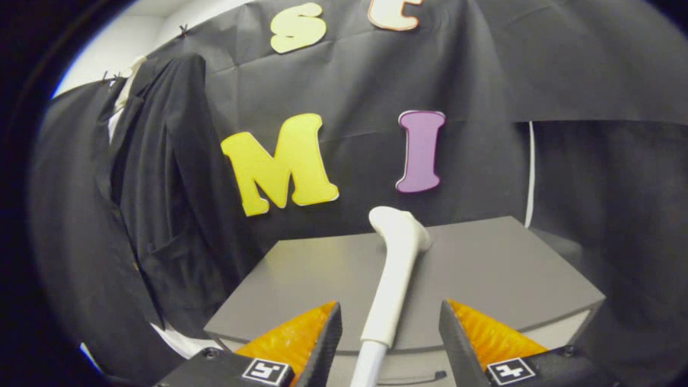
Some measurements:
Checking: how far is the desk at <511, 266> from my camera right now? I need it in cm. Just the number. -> 29.3
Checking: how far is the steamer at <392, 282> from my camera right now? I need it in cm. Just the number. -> 26.6
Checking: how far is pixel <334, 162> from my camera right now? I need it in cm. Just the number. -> 75.1
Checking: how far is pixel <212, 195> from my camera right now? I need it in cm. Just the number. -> 37.0
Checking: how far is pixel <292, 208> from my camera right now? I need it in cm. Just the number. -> 78.3
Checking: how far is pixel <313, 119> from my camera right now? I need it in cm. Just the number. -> 71.1
